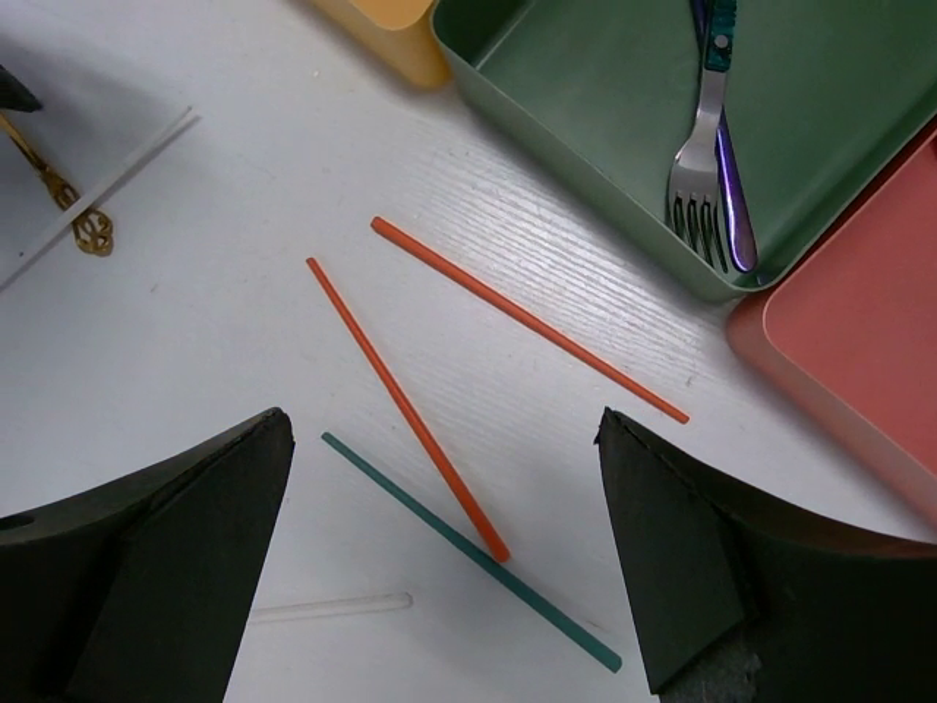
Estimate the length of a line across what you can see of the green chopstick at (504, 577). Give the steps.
Physical span ≈ 18.9 cm
Endpoints: (323, 437), (619, 667)
Span in the image = √((619 − 323)² + (667 − 437)²) = 375 px
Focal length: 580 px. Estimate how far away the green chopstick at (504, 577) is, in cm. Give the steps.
Depth = focal length × physical span ÷ span in the image = 580 × 18.9 ÷ 375 = 29.2 cm
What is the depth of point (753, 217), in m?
0.27
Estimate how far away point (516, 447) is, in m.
0.29
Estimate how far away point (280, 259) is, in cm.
31.3
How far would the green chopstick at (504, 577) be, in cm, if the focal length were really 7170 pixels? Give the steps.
Depth = focal length × physical span ÷ span in the image = 7170 × 18.9 ÷ 375 = 361.4 cm
